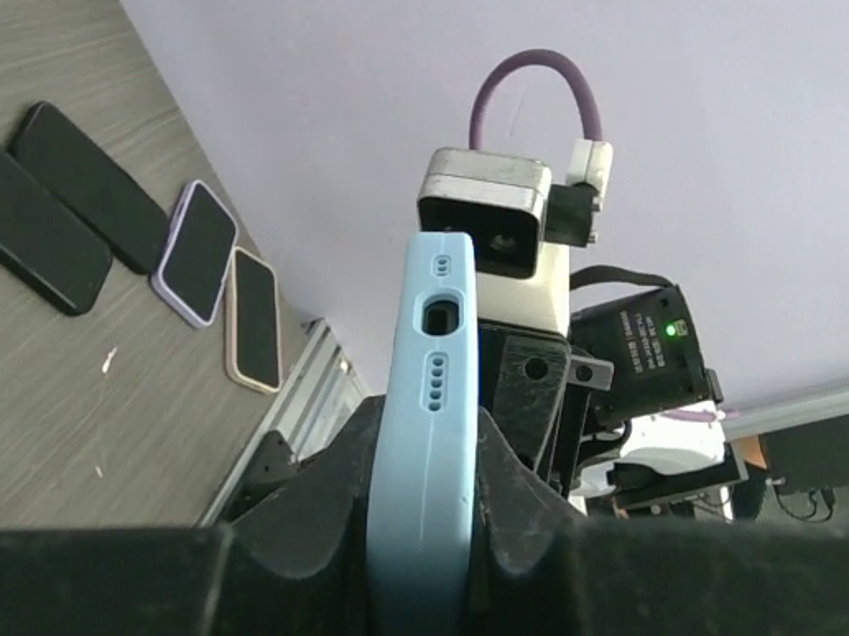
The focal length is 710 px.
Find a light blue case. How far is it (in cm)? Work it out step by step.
Position in the image: (426, 441)
Opposite edges: (372, 468), (474, 472)
Span in the image = √((474 - 372)² + (472 - 468)²) = 102 px
Real span ≈ 1.3 cm
Depth = focal length · real span / span in the image = 710 · 1.3 / 102 = 9.0 cm
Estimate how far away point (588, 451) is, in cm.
39.9
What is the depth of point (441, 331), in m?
0.12
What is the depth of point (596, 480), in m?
0.58
